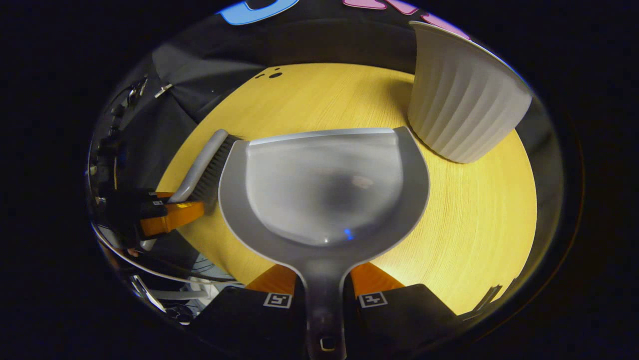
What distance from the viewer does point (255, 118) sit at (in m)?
0.30

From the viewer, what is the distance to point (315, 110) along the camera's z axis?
27.5cm

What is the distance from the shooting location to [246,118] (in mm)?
305

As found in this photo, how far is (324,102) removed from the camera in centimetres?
28.2

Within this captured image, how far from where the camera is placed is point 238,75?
46.3 cm

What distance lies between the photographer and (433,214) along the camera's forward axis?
0.17 metres

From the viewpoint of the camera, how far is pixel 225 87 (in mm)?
513

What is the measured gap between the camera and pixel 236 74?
17.94 inches

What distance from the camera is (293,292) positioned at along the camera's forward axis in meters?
0.07
